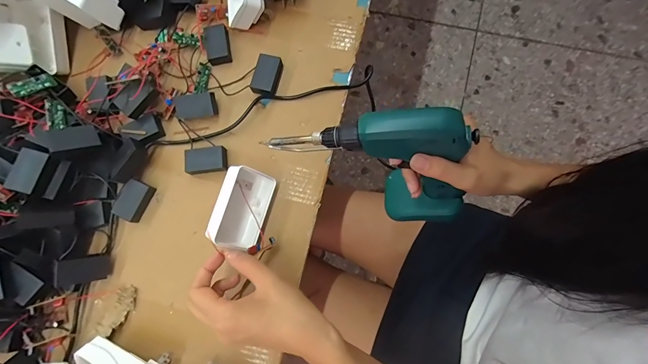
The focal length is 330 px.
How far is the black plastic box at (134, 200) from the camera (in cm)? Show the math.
Endpoints: (143, 182), (122, 219)
Physical span ≈ 5.2 cm
Span in pixels = √((143 - 122)² + (219 - 182)²) = 43 px
Depth = focal length · physical span / span in pixels = 330 · 5.2 / 43 = 39.9 cm
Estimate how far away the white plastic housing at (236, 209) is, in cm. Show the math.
Endpoints: (253, 169), (229, 249)
Physical span ≈ 9.6 cm
Span in pixels = √((253 - 229)² + (249 - 169)²) = 84 px
Depth = focal length · physical span / span in pixels = 330 · 9.6 / 84 = 37.7 cm
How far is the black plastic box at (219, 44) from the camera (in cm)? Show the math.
Endpoints: (213, 25), (220, 64)
Physical span ≈ 5.3 cm
Span in pixels = √((220 - 213)² + (64 - 25)²) = 40 px
Depth = focal length · physical span / span in pixels = 330 · 5.3 / 40 = 43.7 cm
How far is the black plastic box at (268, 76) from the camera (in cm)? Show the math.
Endpoints: (272, 55), (261, 94)
Physical span ≈ 5.3 cm
Span in pixels = √((272 - 261)² + (94 - 55)²) = 41 px
Depth = focal length · physical span / span in pixels = 330 · 5.3 / 41 = 42.7 cm
